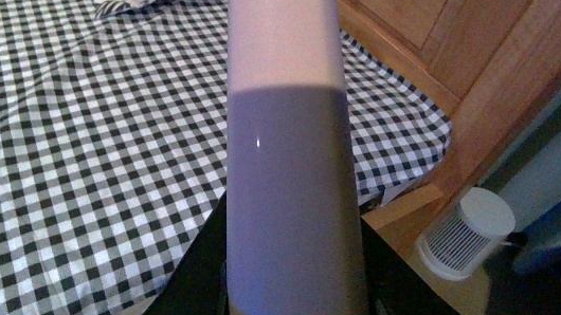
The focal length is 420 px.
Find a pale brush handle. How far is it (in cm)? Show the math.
Pixel: (281, 60)
Opposite edges: (227, 105), (347, 98)
Apparent size = sqrt((347 - 227)^2 + (105 - 98)^2) = 120 px
True size ≈ 2.3 cm
Distance from the camera = focal length * true size / apparent size = 420 * 2.3 / 120 = 8.0 cm
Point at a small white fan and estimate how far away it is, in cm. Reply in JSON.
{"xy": [466, 234], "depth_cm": 79.0}
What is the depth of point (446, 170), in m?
0.576
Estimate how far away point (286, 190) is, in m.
0.071
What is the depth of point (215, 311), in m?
0.064
